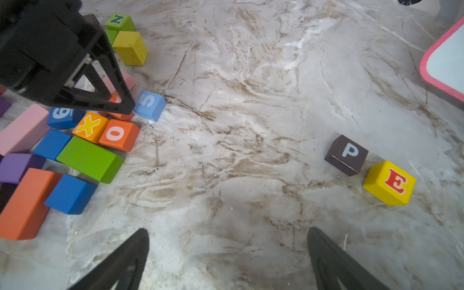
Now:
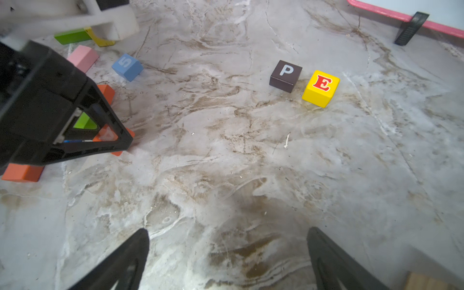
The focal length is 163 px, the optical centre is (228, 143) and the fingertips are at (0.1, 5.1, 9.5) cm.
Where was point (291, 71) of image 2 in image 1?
[356, 153]
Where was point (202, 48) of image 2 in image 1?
[246, 93]
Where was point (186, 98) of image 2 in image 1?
[225, 157]
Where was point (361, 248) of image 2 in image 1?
out of view
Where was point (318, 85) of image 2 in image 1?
[391, 183]
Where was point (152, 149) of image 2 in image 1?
[181, 220]
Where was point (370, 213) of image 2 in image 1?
out of view
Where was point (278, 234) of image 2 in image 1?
out of view
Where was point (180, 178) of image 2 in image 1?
[214, 271]
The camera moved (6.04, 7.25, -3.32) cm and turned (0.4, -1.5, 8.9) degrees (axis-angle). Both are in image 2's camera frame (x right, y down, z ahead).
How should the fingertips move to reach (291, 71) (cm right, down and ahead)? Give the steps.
Same point in image 1: (356, 153)
Lens distortion: small
Without the rotation = (356, 153) rotated by (-0.4, 1.5, -8.9) degrees = (363, 134)
Parallax in x = 363 - 291 = 72 px
Pixels from centre = 363 - 228 = 135 px
Depth = (focal length * move right - pixels from centre * move ahead) / parallax = (163 * 6.04 - 135 * (-3.32)) / 72 = (984.52 - (-448.2)) / 72 = 1432.72 / 72 = 19.9 cm
Right of the camera ≈ 7.7 cm
Down from the camera ≈ -8.3 cm
Offset = (right, down, depth) - fingertips = (7.7, -8.3, 19.9) - (0.1, 5.1, 9.5) = (7.6, -13.4, 10.4) cm
If I closed now, would that point be between the fingertips? no
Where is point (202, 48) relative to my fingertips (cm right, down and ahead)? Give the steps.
Same point in image 1: (246, 93)
Lens distortion: small, but non-square pixels can throw off triangulation
Depth by eye ≈ 25.2 cm
Right of the camera ≈ -4.0 cm
Down from the camera ≈ -13.7 cm
Offset = (right, down, depth) - fingertips = (-4.0, -13.7, 25.2) - (0.1, 5.1, 9.5) = (-4.1, -18.8, 15.7) cm
If I closed now, would that point be between the fingertips? no
